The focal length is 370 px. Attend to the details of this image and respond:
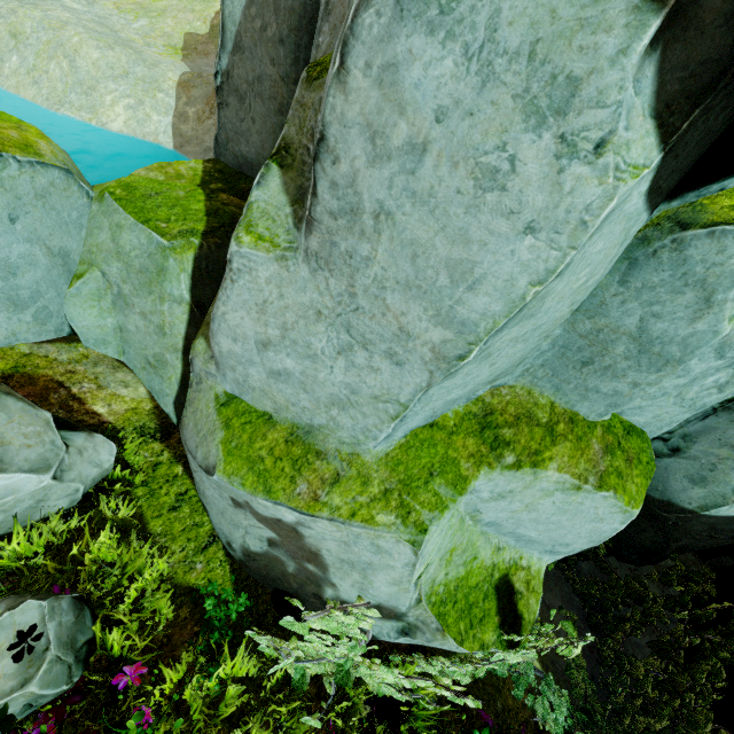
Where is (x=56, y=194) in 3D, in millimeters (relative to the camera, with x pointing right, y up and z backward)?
(-3702, 2059, -4379)

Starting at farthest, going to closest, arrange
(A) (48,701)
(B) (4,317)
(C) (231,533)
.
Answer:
(B) (4,317), (C) (231,533), (A) (48,701)

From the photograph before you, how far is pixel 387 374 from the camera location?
2.68m

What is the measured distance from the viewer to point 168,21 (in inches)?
1209

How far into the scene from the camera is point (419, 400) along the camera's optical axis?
2.71 metres

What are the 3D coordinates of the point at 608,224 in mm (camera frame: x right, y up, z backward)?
(1223, 723, -1859)

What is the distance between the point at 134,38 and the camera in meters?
28.7

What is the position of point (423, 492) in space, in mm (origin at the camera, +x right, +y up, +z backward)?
(468, -1036, -3027)

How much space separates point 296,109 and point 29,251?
385cm

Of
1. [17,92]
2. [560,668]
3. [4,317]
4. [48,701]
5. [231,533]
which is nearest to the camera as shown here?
[48,701]

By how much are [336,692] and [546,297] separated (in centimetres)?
438

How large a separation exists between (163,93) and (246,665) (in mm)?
33986

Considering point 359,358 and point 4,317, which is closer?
point 359,358

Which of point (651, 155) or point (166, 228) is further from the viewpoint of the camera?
point (166, 228)

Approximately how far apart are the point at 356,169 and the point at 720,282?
2565 millimetres

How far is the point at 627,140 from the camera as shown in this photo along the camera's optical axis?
157cm

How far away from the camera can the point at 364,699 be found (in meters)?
3.63

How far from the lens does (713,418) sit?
3676mm

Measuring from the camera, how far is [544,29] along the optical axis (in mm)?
1446

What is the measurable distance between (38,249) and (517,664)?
7.96m

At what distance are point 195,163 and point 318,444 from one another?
827 centimetres

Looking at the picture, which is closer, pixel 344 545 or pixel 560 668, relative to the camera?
pixel 344 545

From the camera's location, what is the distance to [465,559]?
3.66 meters
